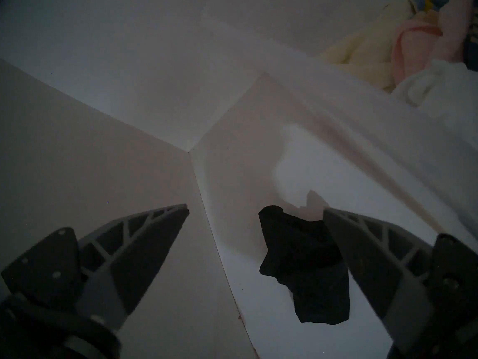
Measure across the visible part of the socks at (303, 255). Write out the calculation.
Physical size: about 13.1 cm
Endpoints: (303, 219), (305, 322)
Size in the image = sqrt((305 - 303)^2 + (322 - 219)^2) = 103 px
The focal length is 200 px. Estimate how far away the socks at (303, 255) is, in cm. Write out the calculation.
Distance = focal length * physical size / size in the image = 200 * 13.1 / 103 = 25.4 cm
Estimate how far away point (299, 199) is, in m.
0.297
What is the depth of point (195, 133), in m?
0.496
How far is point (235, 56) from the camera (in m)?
0.403
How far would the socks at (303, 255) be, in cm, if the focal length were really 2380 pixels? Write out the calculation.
Distance = focal length * physical size / size in the image = 2380 * 13.1 / 103 = 302.7 cm
